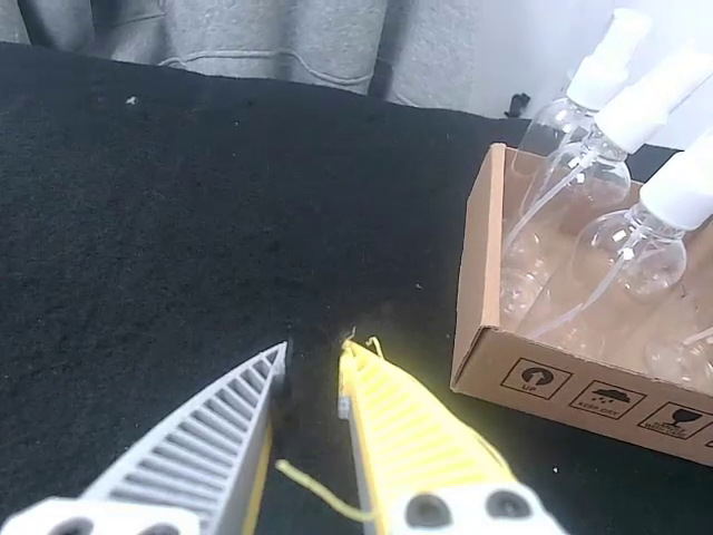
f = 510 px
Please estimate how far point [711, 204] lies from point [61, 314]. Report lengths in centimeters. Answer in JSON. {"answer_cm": 27.6}
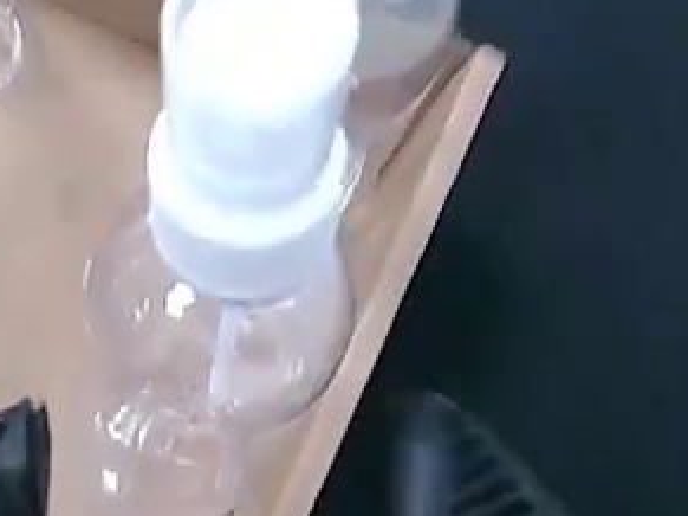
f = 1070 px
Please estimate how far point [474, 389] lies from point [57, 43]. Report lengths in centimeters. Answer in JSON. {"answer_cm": 13.3}
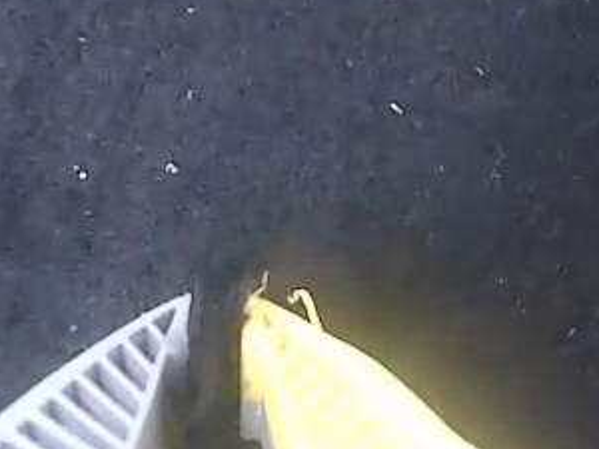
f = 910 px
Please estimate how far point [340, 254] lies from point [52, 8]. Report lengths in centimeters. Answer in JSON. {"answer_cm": 5.8}
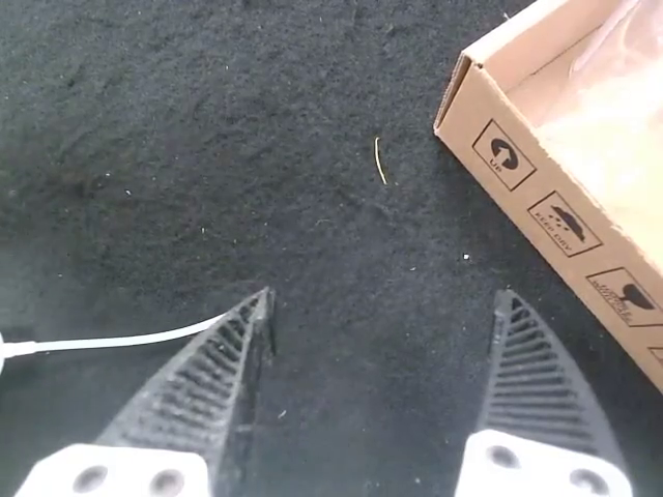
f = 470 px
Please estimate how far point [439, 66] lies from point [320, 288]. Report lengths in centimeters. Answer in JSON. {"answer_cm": 11.2}
